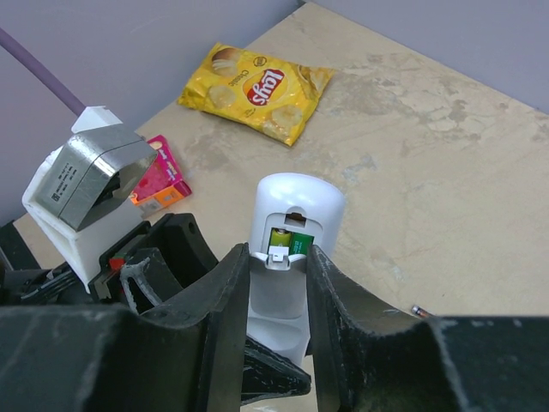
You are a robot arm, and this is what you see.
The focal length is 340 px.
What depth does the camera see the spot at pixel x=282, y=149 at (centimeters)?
The camera is 54.2 cm from the spot at pixel x=282, y=149.

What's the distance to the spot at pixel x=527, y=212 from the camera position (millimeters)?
Estimated at 449 mm.

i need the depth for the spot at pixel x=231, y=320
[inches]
It's roughly 3.4 in from the lens.

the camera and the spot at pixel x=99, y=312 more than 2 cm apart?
yep

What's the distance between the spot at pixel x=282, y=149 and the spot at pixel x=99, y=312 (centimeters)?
~52.0 cm

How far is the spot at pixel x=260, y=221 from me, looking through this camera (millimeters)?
Looks like 169 mm.

